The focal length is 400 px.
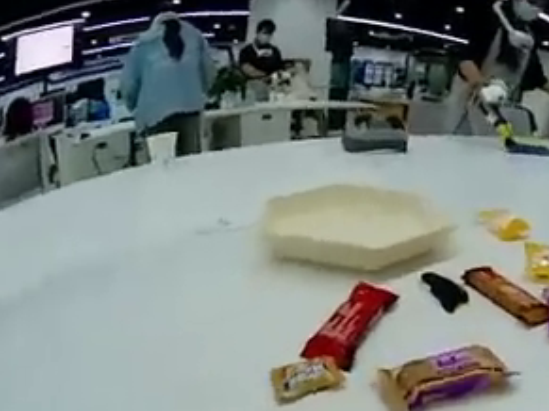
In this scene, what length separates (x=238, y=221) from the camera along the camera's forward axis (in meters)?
0.520

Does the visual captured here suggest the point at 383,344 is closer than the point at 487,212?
Yes

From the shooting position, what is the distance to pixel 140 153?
103.22 inches

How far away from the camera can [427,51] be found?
5.395 m

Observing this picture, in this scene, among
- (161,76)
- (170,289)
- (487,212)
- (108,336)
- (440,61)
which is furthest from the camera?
(440,61)

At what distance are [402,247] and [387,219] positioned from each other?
0.134 meters

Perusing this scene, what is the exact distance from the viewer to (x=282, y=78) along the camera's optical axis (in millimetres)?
4207

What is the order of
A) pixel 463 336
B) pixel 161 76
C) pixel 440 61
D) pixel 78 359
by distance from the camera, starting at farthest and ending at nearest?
pixel 440 61
pixel 161 76
pixel 78 359
pixel 463 336

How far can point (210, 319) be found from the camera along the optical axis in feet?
1.009

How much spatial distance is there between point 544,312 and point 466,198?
13.84 inches

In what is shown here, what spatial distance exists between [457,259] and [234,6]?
6.144 m

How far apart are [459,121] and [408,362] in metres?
1.614

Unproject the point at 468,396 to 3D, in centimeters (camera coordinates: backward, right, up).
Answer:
(-19.3, 11.1, -11.1)

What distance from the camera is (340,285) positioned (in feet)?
1.109

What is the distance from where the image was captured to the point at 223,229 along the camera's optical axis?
49.9 centimetres

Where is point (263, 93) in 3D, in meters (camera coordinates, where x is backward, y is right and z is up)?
(-3.827, -0.170, 1.092)

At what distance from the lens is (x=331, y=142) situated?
3.695ft

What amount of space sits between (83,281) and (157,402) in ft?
0.756

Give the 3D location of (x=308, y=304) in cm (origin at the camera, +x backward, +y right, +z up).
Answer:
(-31.4, 2.7, -7.9)

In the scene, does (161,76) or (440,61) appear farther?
(440,61)

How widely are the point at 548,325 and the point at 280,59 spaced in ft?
14.388

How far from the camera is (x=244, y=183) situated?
2.335 ft
